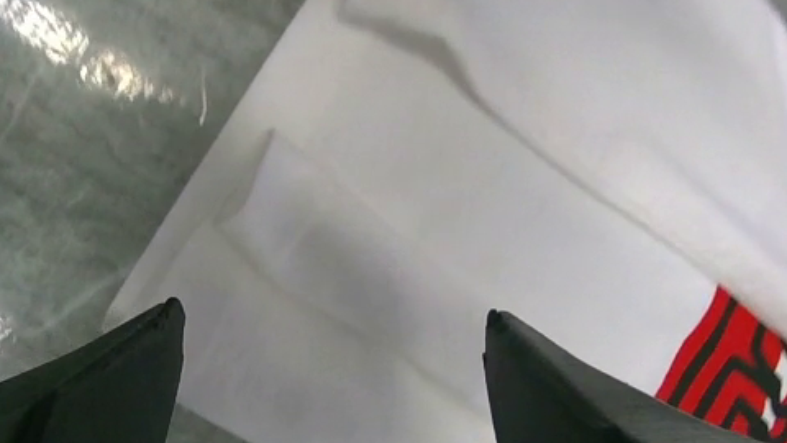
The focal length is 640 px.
Query: The logo, relative to the gripper: left side or right side? Return JSON.
Result: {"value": "right"}
Query: distance left right from fingers to the white cloth near (402, 192)? Report lengths in cm. Return JSON. Positive means left.
Result: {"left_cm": -2.0}
Query: How far does the hand need to go straight ahead to be even with the logo? Report lengths in cm. Return JSON.
Result: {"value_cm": 6.5}
Query: Looking down the gripper's axis, how far ahead of the tips is the white cloth near (402, 192)? Report lengths in cm. Return JSON.
Result: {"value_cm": 7.8}
